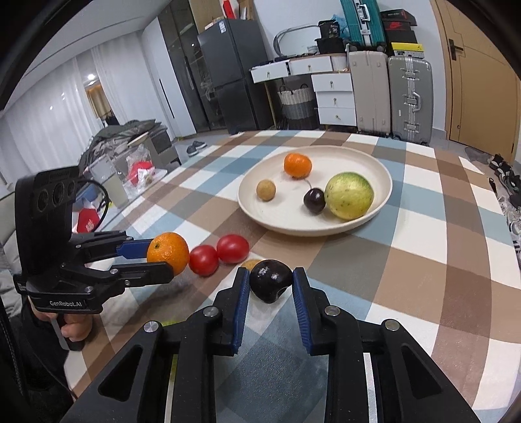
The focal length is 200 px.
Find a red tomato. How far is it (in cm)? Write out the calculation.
Location: (232, 247)
Endpoints: (216, 249), (249, 249)
Span in the image = 249 − 216 = 33 px
True span ≈ 3.1 cm
Distance from the camera = focal length × true span / span in the image = 200 × 3.1 / 33 = 18.8 cm
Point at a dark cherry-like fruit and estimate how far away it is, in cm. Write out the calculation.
Location: (313, 198)
Endpoints: (307, 192), (323, 208)
Span in the image = √((323 − 307)² + (208 − 192)²) = 23 px
True span ≈ 2.4 cm
Distance from the camera = focal length × true span / span in the image = 200 × 2.4 / 23 = 20.9 cm
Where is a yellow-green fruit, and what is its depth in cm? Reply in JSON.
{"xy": [348, 194], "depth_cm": 16.9}
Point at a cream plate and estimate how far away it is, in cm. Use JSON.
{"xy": [285, 215], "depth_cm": 22.5}
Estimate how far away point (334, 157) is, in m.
0.284
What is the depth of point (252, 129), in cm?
198.7
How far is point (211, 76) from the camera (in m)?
1.697
